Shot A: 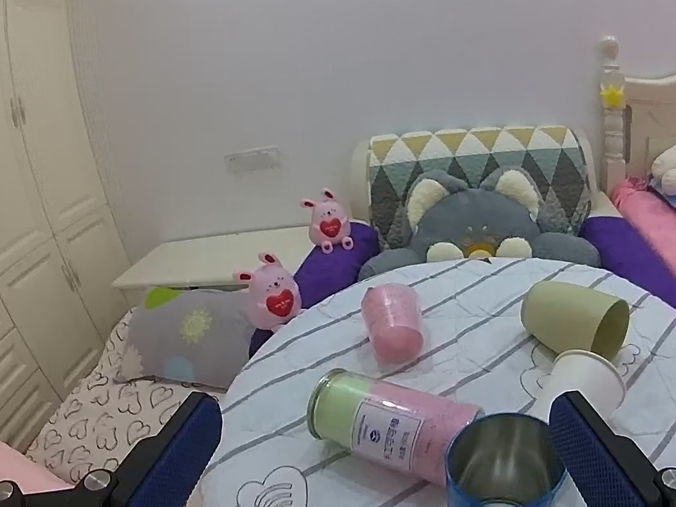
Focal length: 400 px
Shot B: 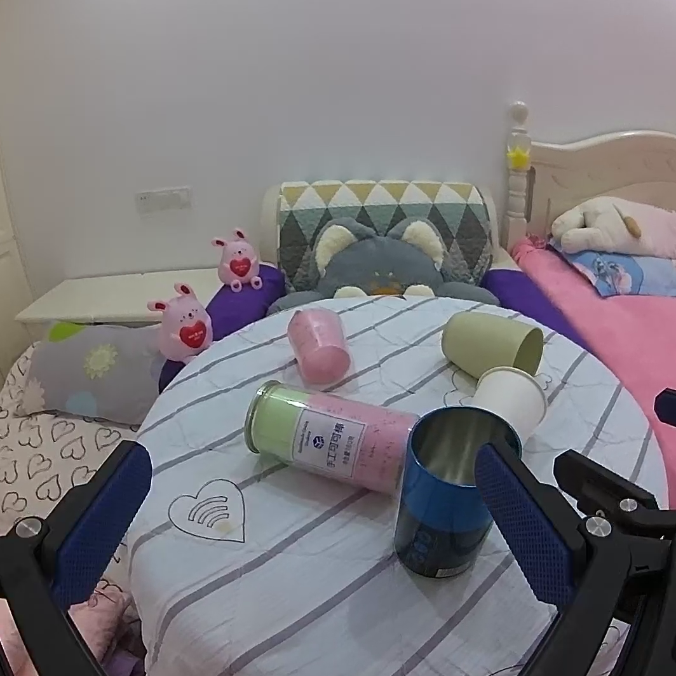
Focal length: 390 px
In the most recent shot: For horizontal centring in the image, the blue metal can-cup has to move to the left.
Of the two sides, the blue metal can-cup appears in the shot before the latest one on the right.
